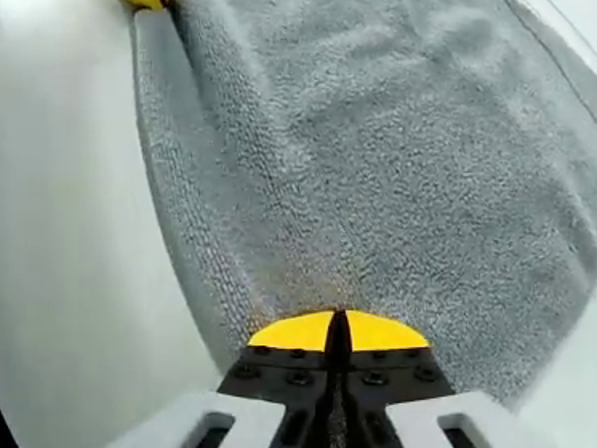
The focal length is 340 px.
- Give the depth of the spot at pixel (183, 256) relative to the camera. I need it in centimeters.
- Roughly 12.1 cm from the viewpoint.
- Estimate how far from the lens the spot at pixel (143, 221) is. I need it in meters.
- I'd say 0.124 m.
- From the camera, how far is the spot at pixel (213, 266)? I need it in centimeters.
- The spot at pixel (213, 266) sits about 12.1 cm away.
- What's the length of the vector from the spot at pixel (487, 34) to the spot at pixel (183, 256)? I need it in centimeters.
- About 22.6 cm.
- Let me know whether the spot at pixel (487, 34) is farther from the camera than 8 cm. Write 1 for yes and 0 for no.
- 1
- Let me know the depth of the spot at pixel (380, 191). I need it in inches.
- Its depth is about 5.3 in.
